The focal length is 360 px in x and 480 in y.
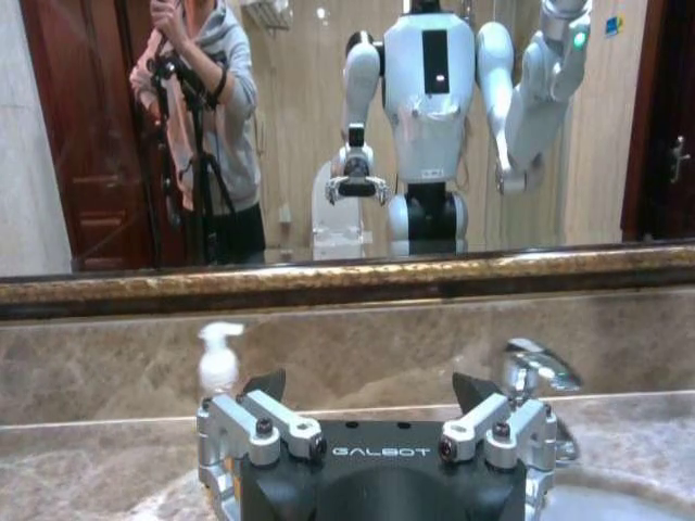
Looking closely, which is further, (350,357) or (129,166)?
(129,166)

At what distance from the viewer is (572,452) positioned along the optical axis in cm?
27.3

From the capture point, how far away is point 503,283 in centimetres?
39.0

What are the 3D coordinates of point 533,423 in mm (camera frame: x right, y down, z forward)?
(60, 40, 116)

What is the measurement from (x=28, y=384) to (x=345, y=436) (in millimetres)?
500

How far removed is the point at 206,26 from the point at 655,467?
1.298 metres

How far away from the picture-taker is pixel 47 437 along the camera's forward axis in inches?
16.36

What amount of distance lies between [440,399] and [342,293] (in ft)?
0.501

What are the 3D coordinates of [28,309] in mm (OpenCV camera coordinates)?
(-379, 41, 407)

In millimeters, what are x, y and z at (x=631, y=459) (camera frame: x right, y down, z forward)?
(275, 145, 344)

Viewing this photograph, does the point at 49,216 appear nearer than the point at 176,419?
No

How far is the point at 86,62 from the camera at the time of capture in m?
1.297

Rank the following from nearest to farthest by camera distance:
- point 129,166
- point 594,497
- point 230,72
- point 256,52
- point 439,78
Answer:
point 594,497
point 439,78
point 230,72
point 129,166
point 256,52

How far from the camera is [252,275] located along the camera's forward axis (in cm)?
39.1

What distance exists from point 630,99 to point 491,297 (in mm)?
1383

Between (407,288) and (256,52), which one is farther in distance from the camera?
(256,52)

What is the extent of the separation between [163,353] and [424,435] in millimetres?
388

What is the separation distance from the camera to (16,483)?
36.3 centimetres

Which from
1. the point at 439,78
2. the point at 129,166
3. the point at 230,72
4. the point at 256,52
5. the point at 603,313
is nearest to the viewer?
the point at 603,313

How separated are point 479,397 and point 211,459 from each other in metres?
0.110

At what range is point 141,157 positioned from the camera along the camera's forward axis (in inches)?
53.95

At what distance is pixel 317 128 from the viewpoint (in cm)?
222.3

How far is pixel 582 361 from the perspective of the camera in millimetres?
405
